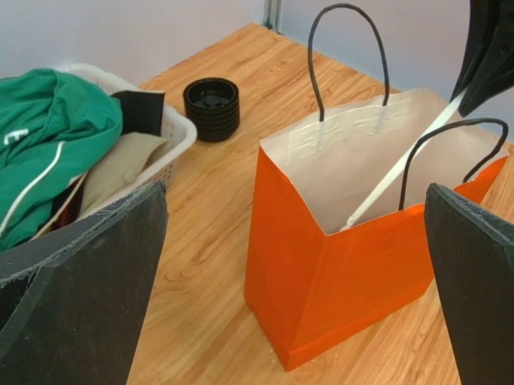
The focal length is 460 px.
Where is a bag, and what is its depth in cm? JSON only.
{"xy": [333, 277], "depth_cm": 39.2}
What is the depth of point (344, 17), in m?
1.017
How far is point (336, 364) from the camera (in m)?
0.530
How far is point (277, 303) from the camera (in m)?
0.466
